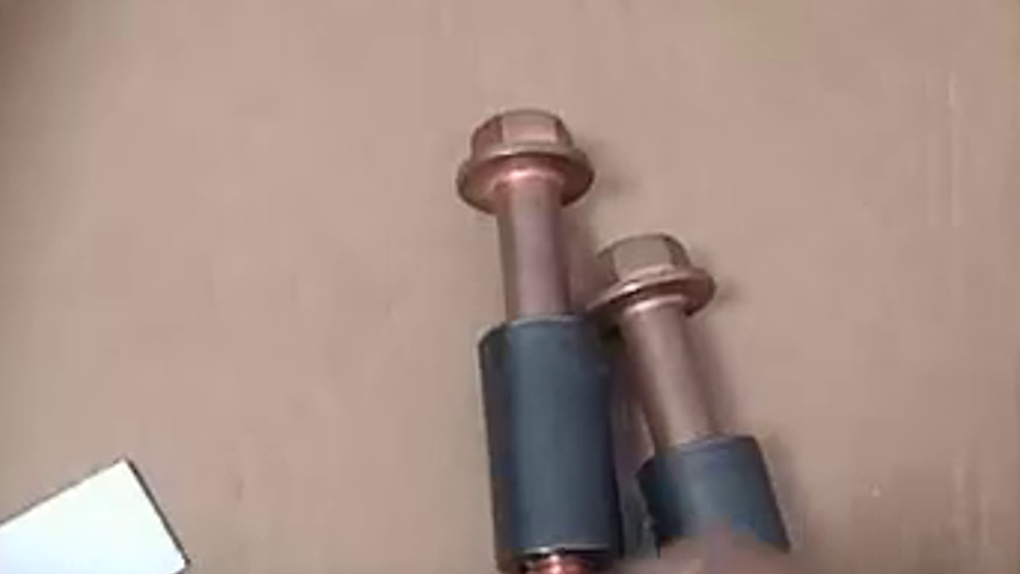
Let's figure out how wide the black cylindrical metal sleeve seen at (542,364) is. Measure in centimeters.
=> 1.7 centimeters.
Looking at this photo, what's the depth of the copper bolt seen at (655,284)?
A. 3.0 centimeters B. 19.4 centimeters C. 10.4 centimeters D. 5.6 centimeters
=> B. 19.4 centimeters
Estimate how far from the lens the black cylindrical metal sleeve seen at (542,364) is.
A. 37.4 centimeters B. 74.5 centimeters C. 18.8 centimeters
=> C. 18.8 centimeters
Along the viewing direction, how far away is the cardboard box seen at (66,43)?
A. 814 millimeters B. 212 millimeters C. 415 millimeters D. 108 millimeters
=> B. 212 millimeters
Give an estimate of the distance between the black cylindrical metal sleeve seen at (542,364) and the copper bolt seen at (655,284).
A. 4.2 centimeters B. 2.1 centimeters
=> B. 2.1 centimeters
